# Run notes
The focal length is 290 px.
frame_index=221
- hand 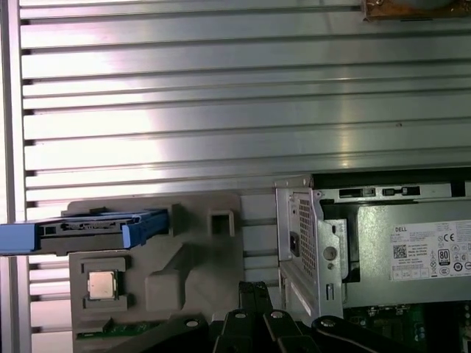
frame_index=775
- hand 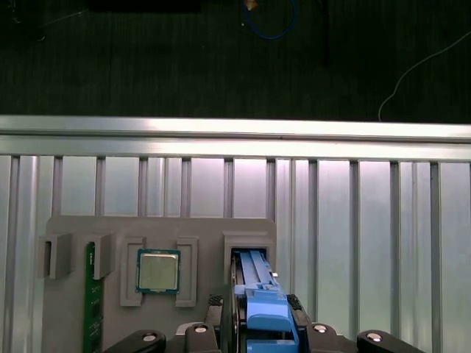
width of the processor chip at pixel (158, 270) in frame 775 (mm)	36
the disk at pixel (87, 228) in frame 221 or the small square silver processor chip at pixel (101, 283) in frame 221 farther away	small square silver processor chip
